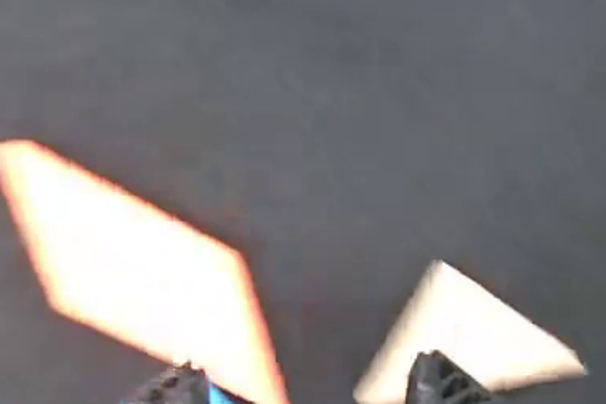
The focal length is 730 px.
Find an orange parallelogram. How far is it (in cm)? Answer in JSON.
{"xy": [127, 270], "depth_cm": 14.7}
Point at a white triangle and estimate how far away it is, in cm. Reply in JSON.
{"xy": [452, 315], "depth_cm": 15.5}
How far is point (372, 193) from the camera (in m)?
0.16
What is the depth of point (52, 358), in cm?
15.3
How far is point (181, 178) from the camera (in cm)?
15.3
